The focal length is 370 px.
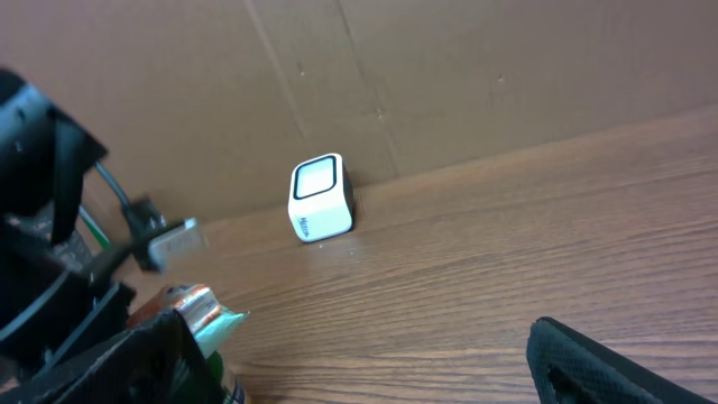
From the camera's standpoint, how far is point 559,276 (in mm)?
325

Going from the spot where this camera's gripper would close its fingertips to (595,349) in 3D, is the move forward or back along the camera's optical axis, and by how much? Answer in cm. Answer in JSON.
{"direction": "back", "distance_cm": 2.3}

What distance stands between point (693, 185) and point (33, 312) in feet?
1.792

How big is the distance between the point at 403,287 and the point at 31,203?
31.2cm

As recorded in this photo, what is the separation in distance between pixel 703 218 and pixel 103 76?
927 millimetres

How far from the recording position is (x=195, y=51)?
2.059 ft

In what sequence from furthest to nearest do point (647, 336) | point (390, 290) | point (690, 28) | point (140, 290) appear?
point (140, 290) > point (690, 28) > point (390, 290) > point (647, 336)

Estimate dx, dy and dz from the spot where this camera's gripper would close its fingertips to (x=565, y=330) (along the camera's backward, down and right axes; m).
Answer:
(0.014, -0.006, 0.047)

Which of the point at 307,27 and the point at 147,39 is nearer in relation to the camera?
the point at 307,27

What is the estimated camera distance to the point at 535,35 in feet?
1.608

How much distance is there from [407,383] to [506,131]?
1.380ft

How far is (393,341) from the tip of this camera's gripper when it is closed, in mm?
255

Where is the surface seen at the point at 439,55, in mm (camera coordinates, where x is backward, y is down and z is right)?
(-533, -213, 122)

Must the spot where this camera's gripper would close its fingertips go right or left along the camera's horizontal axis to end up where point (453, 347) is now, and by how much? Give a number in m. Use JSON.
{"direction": "right", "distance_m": 0.081}

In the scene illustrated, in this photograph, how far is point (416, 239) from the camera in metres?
0.460

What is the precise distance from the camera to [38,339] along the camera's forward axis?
0.199m

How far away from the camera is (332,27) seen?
0.552 meters

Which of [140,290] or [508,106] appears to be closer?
[508,106]

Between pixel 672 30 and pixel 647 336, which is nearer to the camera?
pixel 647 336

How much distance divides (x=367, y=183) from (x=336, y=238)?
0.547 feet

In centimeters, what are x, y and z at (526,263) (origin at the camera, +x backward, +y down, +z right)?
(-35.4, 6.1, 16.6)

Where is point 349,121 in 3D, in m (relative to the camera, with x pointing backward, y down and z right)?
(-0.622, -0.135, -0.011)

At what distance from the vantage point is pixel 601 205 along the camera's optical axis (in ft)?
1.264

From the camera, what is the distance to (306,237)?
1.795ft

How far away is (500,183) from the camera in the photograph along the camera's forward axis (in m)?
0.505

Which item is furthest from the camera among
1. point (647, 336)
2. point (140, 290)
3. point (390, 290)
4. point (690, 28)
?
point (140, 290)

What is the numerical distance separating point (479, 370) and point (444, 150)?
0.395 m
